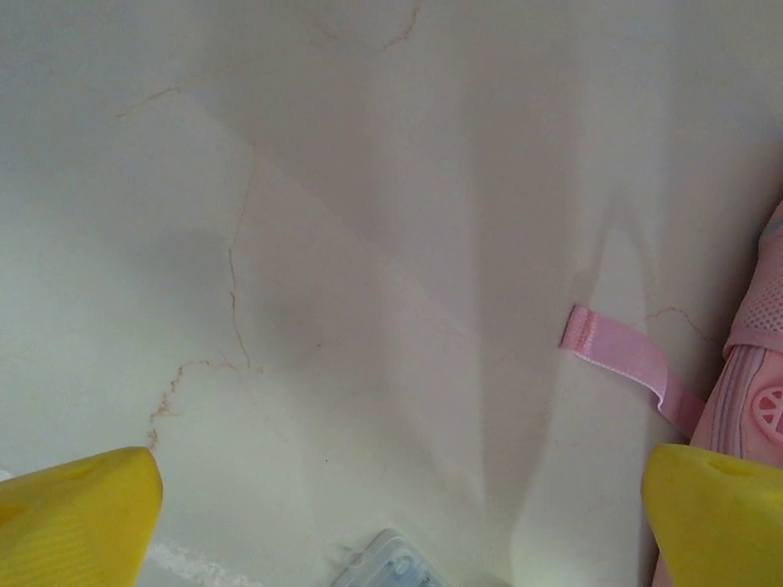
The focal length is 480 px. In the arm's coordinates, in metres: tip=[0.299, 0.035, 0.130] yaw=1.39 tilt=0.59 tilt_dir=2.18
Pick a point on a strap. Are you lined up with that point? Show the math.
Strap: at (618, 360)
Spot straight below the gripper: (281, 368)
Offset right in the picture ≈ 0.184 m
Offset up in the picture ≈ -0.013 m
Picture right, in the arm's axes = (cos(yaw), sin(yaw)) = (cos(1.39), sin(1.39)) = (0.180, 0.984)
Picture up, in the arm's axes = (-sin(yaw), cos(yaw)) = (-0.984, 0.180)
Move = offset right * picture right + offset up * picture up = 0.184 * (0.180, 0.984) + (-0.013) * (-0.984, 0.180) = (0.046, 0.179) m
Goal = tip + move = (0.299, 0.035) + (0.046, 0.179) = (0.345, 0.214) m
Length of the move = sqrt(0.046^2 + 0.179^2) = 0.185 m
Lined up (within 0.02 m)? 0.185 >= 0.02, so no
